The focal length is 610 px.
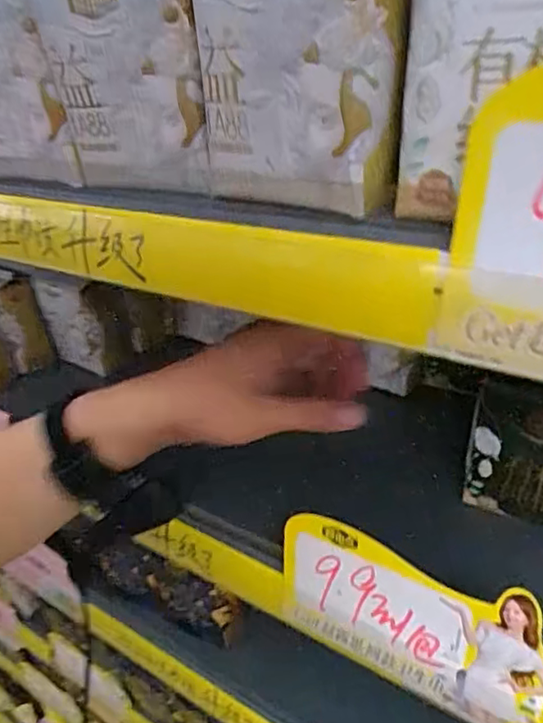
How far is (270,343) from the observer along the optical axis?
1.328ft

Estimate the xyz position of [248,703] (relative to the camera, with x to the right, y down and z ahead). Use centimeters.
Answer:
(-2.3, 34.2, 58.1)

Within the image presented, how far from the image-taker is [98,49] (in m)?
0.30

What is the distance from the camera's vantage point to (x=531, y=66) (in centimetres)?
20.9

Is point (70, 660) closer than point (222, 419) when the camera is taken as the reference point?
No

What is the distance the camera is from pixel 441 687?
0.36m

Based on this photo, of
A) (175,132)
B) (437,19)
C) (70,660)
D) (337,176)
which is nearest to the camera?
(437,19)

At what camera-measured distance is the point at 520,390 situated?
1.287 feet

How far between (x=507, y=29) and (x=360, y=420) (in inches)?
8.20

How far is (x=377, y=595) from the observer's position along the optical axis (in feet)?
1.24

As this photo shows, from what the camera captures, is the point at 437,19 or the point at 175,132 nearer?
the point at 437,19

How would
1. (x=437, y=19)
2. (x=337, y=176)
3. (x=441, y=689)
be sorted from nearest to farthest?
(x=437, y=19) < (x=337, y=176) < (x=441, y=689)

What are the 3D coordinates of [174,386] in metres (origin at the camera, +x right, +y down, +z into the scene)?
(-0.058, 0.016, 0.368)

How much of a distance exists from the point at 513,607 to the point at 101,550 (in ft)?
1.52

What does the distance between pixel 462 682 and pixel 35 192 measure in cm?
38.9

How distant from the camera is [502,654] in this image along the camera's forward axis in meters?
0.33

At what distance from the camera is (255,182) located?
28.7cm

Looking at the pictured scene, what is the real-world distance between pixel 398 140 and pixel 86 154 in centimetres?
17.5

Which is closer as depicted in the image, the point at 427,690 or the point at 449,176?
the point at 449,176

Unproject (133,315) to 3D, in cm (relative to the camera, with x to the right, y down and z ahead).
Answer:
(-13.4, -4.3, 59.9)

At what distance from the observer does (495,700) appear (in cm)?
34.3

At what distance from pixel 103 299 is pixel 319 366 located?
263 millimetres
